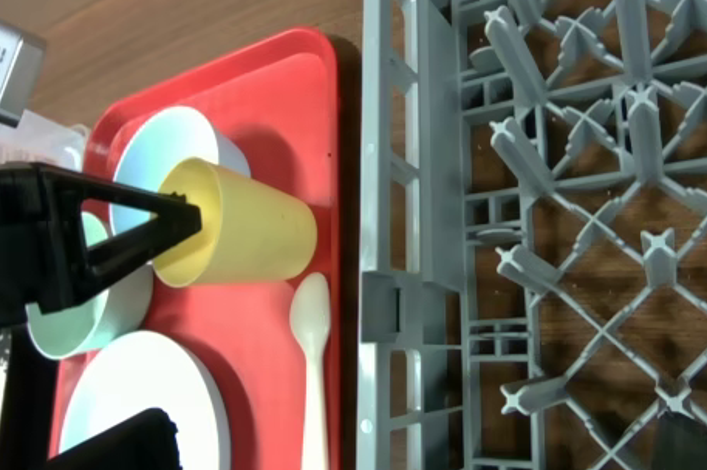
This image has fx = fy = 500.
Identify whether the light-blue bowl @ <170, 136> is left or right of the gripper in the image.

Left.

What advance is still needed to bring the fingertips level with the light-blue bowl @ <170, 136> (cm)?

32.8 centimeters.

